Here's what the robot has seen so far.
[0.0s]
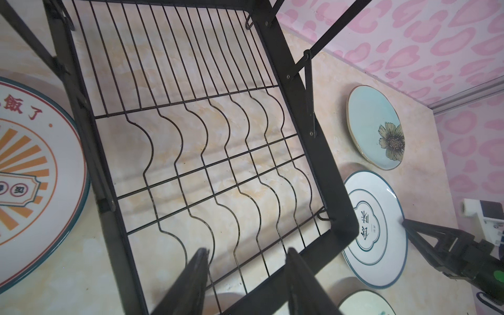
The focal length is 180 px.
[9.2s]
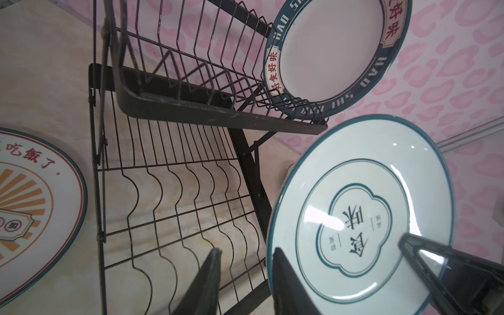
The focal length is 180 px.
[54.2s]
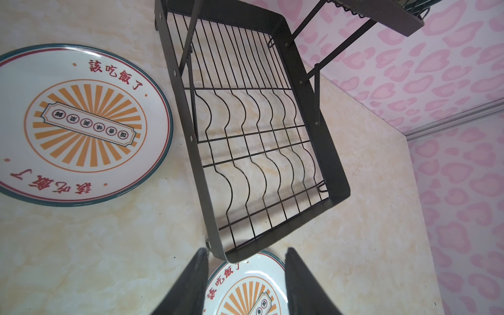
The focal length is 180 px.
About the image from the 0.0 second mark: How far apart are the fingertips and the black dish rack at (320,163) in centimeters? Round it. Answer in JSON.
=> {"answer_cm": 23}
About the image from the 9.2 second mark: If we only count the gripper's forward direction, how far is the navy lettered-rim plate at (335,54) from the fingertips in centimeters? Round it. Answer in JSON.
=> {"answer_cm": 21}
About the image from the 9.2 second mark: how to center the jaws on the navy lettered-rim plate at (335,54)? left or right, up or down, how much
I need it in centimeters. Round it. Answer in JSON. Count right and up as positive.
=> {"right_cm": 12, "up_cm": 10}
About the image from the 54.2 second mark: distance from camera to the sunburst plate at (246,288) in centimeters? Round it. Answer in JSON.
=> {"answer_cm": 27}
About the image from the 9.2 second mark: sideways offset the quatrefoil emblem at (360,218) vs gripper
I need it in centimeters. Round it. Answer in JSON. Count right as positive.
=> {"right_cm": 11}
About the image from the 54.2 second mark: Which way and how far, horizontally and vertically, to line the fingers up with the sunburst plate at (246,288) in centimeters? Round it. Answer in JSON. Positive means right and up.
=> {"right_cm": 0, "up_cm": -21}
